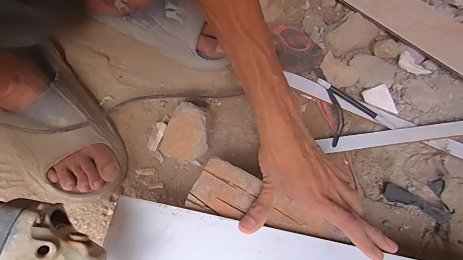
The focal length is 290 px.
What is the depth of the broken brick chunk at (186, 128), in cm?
43.7
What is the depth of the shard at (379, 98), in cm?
47.6
